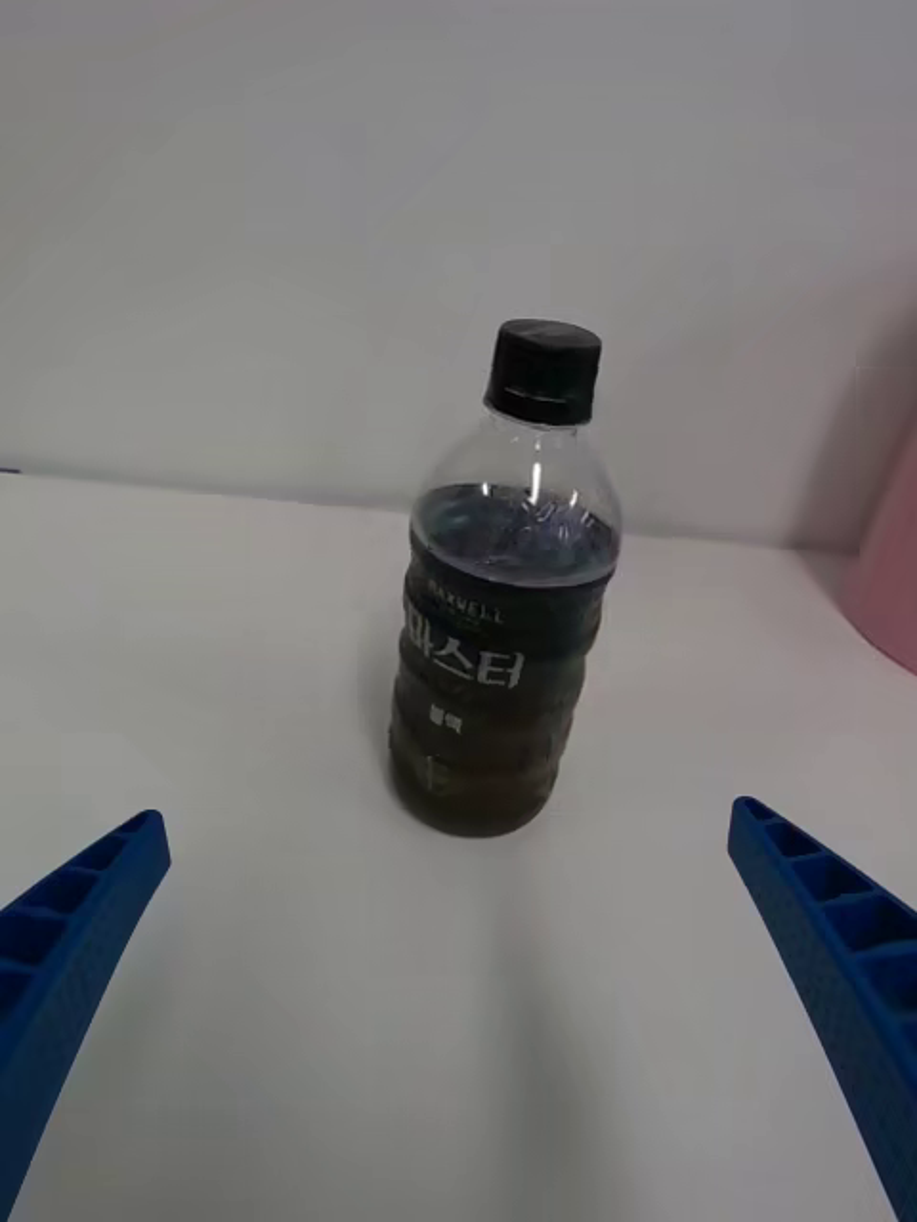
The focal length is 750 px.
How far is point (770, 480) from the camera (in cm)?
50.4
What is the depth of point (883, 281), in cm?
43.3
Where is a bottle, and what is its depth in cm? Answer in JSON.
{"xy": [514, 554], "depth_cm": 21.9}
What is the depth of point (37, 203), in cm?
40.8
